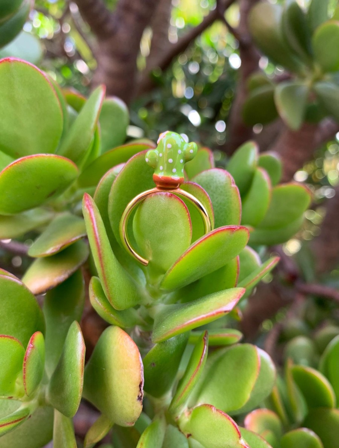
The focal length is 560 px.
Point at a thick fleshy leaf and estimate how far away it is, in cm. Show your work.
Position in the image: (107, 261)
Endpoints: (83, 196), (126, 307)
Size in pixels = √((126 − 83)² + (307 − 196)²) = 119 px
Real size ≈ 2.4 cm
Distance from the camera = focal length × real size / size in pixels = 560 × 2.4 / 119 = 11.3 cm
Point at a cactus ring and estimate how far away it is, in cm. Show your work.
Position in the image: (165, 180)
Endpoints: (134, 255), (182, 138)
Size in pixels = √((182 − 134)² + (255 − 138)²) = 126 px
Real size ≈ 2.7 cm
Distance from the camera = focal length × real size / size in pixels = 560 × 2.7 / 126 = 12.0 cm
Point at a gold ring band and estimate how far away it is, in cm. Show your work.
Position in the image: (144, 197)
Endpoints: (119, 230), (198, 200)
Size in pixels = √((198 − 119)² + (230 − 200)²) = 85 px
Real size ≈ 1.8 cm
Distance from the camera = focal length × real size / size in pixels = 560 × 1.8 / 85 = 11.9 cm
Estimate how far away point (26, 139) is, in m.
0.141
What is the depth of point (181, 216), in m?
0.117
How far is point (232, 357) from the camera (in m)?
0.134
